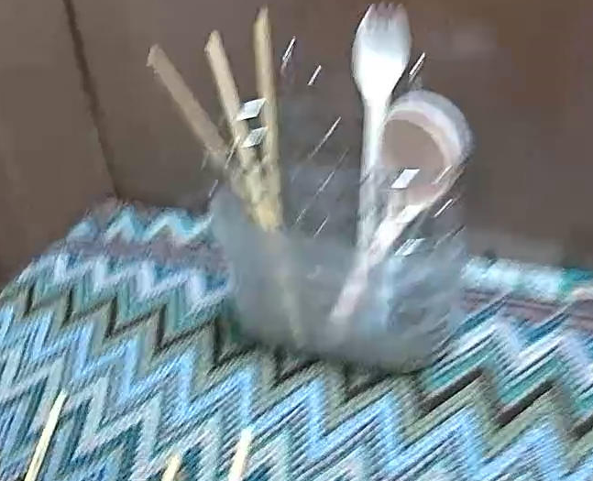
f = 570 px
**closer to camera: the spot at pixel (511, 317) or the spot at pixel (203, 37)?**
the spot at pixel (511, 317)

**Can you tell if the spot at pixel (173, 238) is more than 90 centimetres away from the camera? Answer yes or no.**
no

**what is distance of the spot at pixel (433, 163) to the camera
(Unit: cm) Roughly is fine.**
~27 centimetres

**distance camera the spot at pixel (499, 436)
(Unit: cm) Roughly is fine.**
~27 centimetres

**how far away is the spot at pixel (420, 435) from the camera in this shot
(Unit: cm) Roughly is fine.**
~28 centimetres

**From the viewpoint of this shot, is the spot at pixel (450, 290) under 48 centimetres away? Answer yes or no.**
yes

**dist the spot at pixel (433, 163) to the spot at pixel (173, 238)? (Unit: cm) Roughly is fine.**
~27 centimetres

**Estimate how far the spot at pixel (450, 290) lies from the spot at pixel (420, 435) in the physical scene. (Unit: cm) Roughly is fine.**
~8 centimetres

